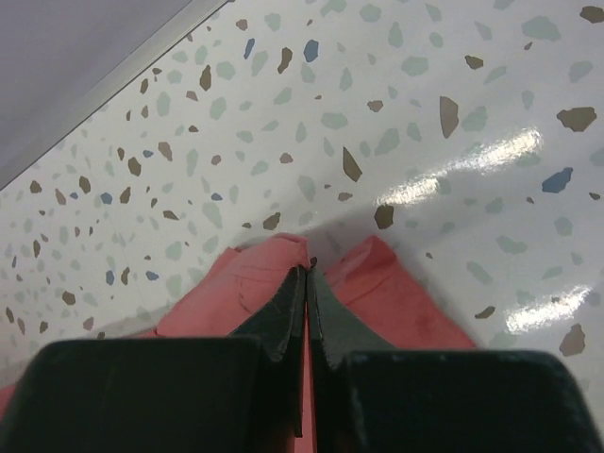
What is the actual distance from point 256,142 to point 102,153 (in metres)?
0.172

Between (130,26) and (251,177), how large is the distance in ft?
0.544

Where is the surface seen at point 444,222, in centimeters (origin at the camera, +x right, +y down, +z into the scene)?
(9.3, -0.7, 25.6)

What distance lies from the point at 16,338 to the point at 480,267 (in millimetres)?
522

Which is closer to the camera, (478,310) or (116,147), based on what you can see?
(478,310)

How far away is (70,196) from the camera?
0.385 meters

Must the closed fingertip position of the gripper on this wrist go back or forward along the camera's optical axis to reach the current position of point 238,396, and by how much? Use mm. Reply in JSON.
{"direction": "back", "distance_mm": 117}

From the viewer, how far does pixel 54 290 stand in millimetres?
410

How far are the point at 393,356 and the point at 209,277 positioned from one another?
0.309m

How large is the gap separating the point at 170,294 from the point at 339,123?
8.72 inches

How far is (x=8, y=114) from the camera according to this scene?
34.7 centimetres

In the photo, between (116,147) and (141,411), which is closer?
(141,411)

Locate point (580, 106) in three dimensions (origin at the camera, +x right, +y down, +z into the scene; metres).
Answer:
(0.164, -0.076, 0.221)

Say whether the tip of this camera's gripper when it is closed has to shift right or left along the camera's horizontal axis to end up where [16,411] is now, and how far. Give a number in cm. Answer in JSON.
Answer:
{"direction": "left", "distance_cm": 2.3}

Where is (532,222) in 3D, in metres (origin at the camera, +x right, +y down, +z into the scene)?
(0.144, -0.006, 0.237)

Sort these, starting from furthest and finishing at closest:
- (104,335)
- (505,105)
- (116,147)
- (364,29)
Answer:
(104,335) > (116,147) > (364,29) > (505,105)

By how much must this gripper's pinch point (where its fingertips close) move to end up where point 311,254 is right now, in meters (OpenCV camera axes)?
(0.003, -0.001, 0.145)

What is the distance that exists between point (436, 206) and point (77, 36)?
1.018ft

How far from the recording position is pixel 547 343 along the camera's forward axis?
0.242 m

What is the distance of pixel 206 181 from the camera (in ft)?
1.055

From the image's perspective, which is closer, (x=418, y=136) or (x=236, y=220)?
(x=418, y=136)

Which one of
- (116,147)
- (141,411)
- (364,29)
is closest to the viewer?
(141,411)

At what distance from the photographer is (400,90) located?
0.842 ft

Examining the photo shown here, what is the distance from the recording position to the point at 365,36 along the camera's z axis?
0.261 metres

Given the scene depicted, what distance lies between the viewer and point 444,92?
247mm

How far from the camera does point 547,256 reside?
236mm

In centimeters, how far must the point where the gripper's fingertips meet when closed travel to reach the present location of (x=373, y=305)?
13.1
